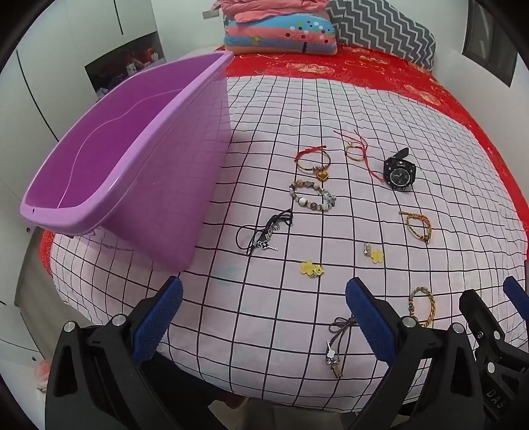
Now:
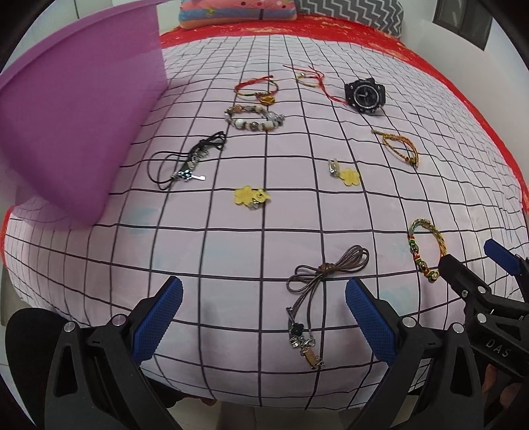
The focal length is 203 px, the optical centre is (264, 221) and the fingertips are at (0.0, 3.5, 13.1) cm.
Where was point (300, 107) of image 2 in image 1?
[347, 187]
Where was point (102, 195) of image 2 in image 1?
[191, 247]
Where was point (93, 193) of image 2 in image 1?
[183, 245]
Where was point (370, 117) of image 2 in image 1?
[401, 194]
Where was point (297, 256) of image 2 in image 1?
[337, 311]
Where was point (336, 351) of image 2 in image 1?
[352, 368]
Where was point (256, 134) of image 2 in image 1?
[315, 213]
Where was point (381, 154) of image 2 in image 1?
[402, 234]
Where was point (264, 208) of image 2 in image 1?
[319, 278]
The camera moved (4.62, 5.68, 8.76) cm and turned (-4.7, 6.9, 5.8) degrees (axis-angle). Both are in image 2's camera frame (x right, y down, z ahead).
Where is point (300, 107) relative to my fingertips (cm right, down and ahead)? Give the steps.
In image 1: (347, 187)
Lens distortion: too large to triangulate
Estimated depth ≈ 24.1 cm
Right of the camera ≈ 4.8 cm
Down from the camera ≈ -15.3 cm
Offset = (right, down, depth) - fingertips = (4.8, -15.3, 24.1) - (0.0, 3.5, 13.1) = (4.8, -18.8, 11.0) cm
Would closing now pinch that exact spot? no
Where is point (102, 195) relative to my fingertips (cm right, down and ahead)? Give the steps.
In image 1: (191, 247)
Lens distortion: too large to triangulate
Estimated depth ≈ 16.6 cm
Right of the camera ≈ -17.5 cm
Down from the camera ≈ -2.8 cm
Offset = (right, down, depth) - fingertips = (-17.5, -2.8, 16.6) - (0.0, 3.5, 13.1) = (-17.5, -6.3, 3.5) cm
Would closing now pinch that exact spot? no
